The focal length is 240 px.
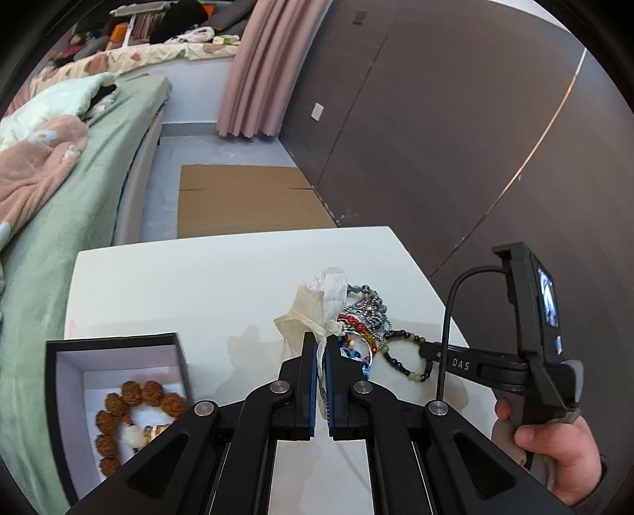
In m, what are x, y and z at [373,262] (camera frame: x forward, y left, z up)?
(0.315, -0.071, 0.017)

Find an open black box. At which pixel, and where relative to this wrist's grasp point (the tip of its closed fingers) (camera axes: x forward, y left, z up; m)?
(118,356), offset (-0.017, 0.131, -0.018)

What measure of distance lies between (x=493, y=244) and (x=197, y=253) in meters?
0.644

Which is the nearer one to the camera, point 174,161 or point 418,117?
point 418,117

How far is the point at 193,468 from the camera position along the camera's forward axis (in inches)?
1.60

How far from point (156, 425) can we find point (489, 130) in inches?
32.10

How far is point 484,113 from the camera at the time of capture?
0.436 metres

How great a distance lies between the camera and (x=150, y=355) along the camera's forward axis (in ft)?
0.413

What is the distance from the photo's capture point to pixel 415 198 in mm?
709

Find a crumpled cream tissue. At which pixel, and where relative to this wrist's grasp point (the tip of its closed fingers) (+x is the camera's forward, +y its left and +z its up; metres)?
[317, 301], offset (-0.009, 0.001, 0.022)

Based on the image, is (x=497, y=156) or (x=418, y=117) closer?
(x=497, y=156)

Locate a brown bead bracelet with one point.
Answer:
[130,412]

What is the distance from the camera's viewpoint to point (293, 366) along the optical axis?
0.307 feet

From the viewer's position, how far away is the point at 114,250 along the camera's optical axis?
0.626 feet

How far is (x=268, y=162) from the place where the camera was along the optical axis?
1.282 m

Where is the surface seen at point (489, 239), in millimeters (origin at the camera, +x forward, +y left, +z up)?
(518, -445, 95)

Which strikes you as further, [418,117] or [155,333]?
[418,117]

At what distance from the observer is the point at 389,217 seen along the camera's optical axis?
0.819 metres

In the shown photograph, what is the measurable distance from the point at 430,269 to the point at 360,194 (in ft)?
1.379

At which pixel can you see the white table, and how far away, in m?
(197,285), 0.211 m

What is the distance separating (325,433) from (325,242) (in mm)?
220
